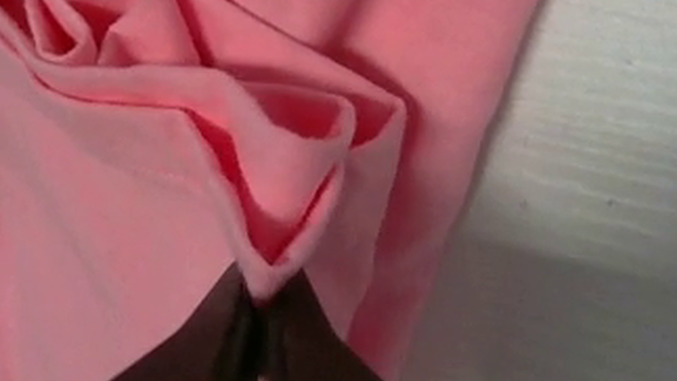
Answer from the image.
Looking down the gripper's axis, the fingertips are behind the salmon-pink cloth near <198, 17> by 0.05 m.
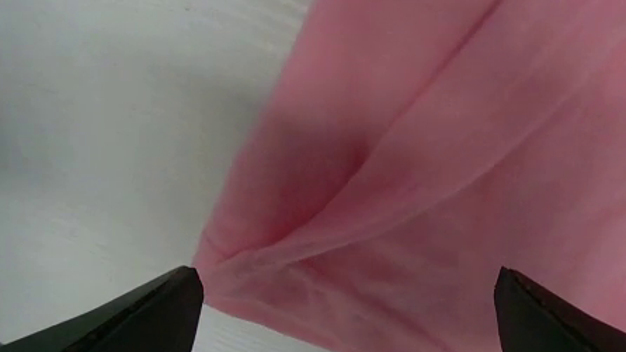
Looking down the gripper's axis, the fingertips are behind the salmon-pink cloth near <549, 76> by 0.05 m.
